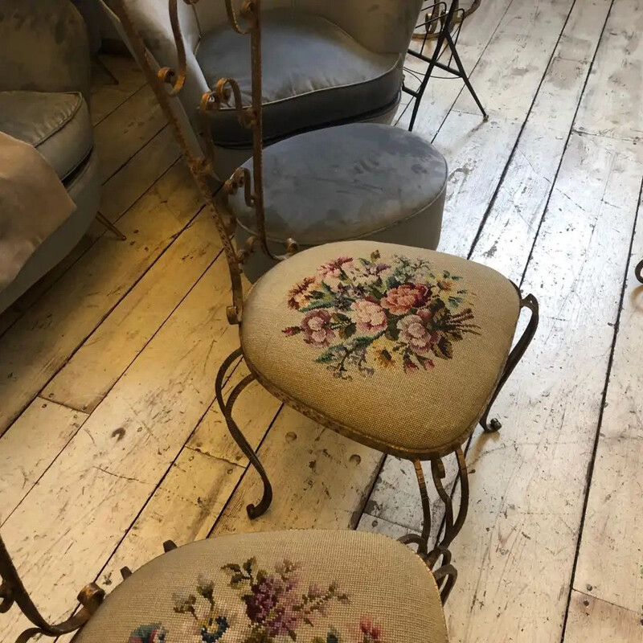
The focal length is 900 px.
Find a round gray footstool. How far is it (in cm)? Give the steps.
Location: (346, 190)
Opposite edges: (231, 208), (446, 174)
Size in pixels = √((446 - 231)² + (208 - 174)²) = 218 px
Actual size ≈ 45.2 cm
Distance from the camera = focal length × actual size / size in pixels = 900 × 45.2 / 218 = 186.6 cm
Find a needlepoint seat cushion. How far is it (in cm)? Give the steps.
Location: (383, 342)
Opposite edges: (243, 321), (504, 359)
Size in pixels = √((504 - 243)² + (359 - 321)²) = 264 px
Actual size ≈ 43.5 cm
Distance from the camera = focal length × actual size / size in pixels = 900 × 43.5 / 264 = 148.3 cm
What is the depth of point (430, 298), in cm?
151.7
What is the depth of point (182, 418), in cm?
192.5
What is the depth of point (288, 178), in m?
1.860
